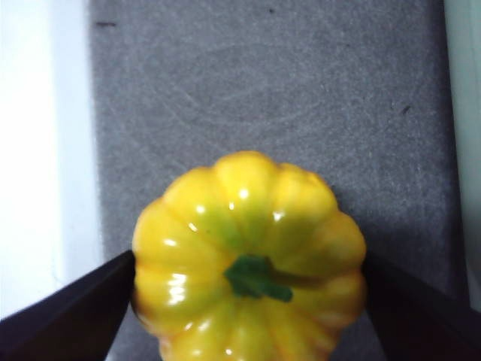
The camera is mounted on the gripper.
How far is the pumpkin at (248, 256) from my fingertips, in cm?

3.3

